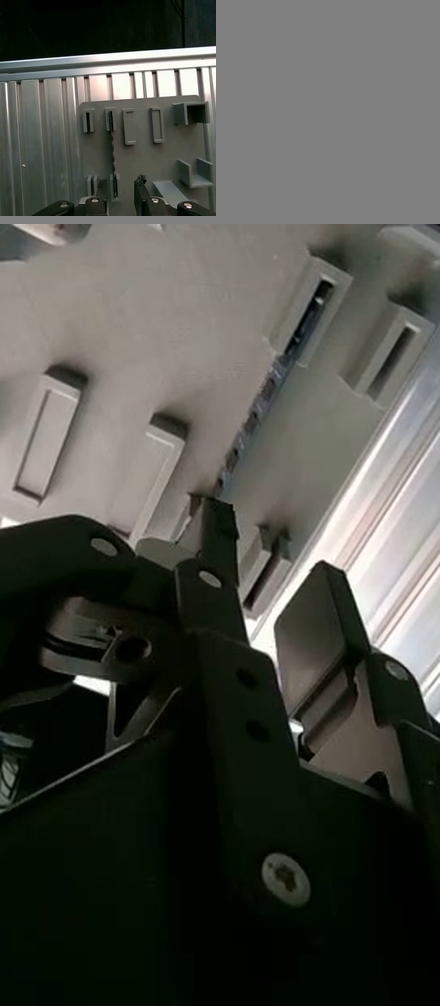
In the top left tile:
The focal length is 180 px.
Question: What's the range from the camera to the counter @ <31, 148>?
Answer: Around 305 millimeters.

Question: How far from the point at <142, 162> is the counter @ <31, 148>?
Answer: About 190 millimeters apart.

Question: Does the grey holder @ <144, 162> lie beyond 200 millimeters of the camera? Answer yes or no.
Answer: Yes.

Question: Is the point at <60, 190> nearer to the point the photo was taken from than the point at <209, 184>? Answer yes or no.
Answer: No.

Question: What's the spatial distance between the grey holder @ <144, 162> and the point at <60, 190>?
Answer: Somewhere around 152 millimeters.

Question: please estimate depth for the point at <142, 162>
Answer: The point at <142, 162> sits about 300 millimeters away.

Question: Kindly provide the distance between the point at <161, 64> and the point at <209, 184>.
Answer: Best guess: 205 millimeters.

